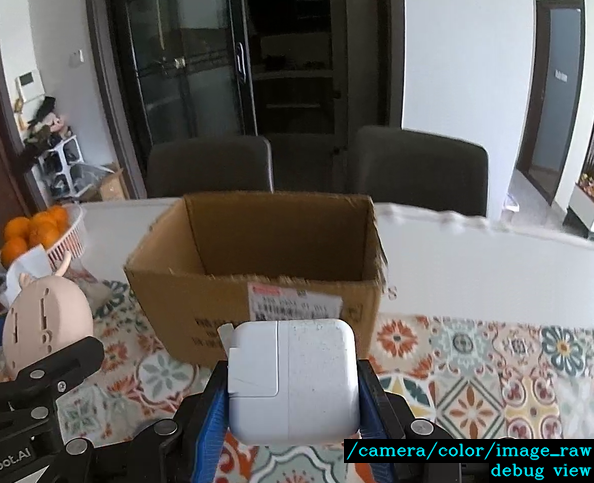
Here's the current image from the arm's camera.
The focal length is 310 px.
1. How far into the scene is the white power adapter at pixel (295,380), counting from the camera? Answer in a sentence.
The white power adapter at pixel (295,380) sits 0.093 m from the camera.
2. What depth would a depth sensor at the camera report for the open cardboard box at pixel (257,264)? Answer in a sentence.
Seen from the camera, the open cardboard box at pixel (257,264) lies at a depth of 0.423 m.
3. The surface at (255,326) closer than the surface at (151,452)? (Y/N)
N
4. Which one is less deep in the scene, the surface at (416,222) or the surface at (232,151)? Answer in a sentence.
Of the surface at (232,151) and the surface at (416,222), the one nearer the lens is the surface at (416,222).
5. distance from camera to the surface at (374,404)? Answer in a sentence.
The estimated depth of the surface at (374,404) from the camera is 0.082 m.
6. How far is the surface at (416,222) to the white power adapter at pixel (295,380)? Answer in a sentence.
A string stretched from the surface at (416,222) to the white power adapter at pixel (295,380) would measure 0.554 m.
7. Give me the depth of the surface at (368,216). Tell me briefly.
The surface at (368,216) is at a depth of 0.348 m.
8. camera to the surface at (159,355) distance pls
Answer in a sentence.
The distance from the camera to the surface at (159,355) is 0.360 m.
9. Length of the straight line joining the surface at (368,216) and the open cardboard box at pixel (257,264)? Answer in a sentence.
The distance from the surface at (368,216) to the open cardboard box at pixel (257,264) is 0.166 m.
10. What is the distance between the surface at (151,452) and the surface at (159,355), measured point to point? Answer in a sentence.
The distance separating the surface at (151,452) and the surface at (159,355) is roughly 0.349 m.
